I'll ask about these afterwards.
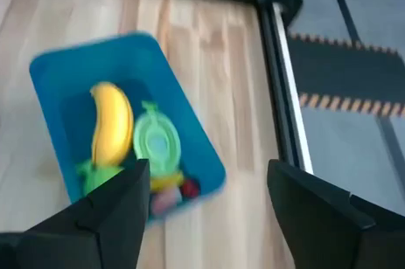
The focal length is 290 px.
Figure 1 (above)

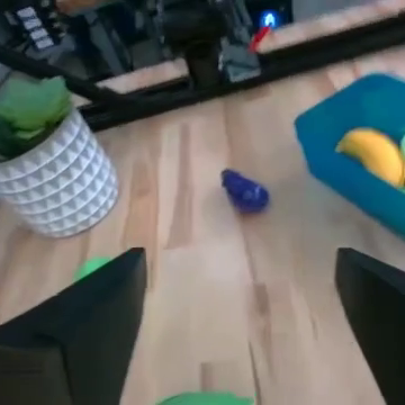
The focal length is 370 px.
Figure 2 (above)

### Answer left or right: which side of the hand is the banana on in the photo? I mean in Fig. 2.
right

